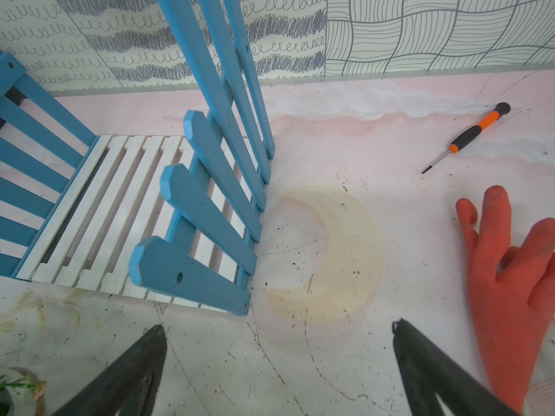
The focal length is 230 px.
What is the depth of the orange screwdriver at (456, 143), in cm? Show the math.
Actual size ≈ 13.3 cm
Opposite edges: (423, 169), (508, 104)
Apparent size = √((508 − 423)² + (169 − 104)²) = 107 px
Depth = focal length × actual size ÷ apparent size = 230 × 13.3 ÷ 107 = 28.6 cm
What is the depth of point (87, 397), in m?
0.063
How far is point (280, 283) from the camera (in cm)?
25.0
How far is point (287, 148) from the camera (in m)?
0.330
